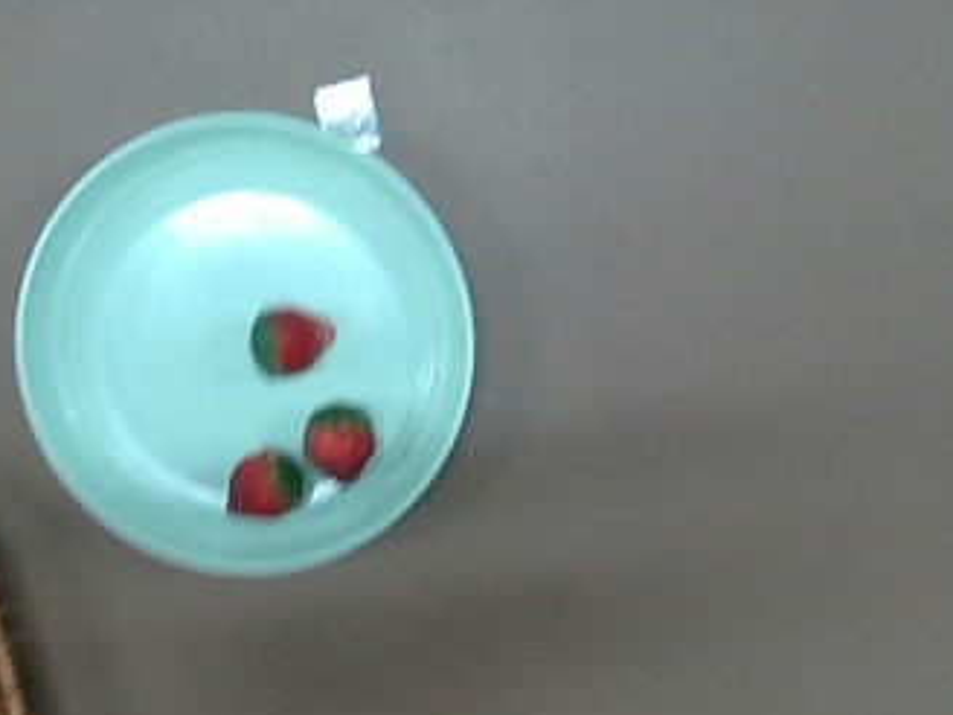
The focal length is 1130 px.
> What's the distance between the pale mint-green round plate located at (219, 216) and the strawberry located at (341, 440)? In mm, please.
113mm
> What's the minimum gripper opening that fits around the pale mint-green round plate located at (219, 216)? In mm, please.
198mm
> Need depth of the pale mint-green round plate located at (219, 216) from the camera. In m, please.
0.497m
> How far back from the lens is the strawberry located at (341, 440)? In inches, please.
19.4in
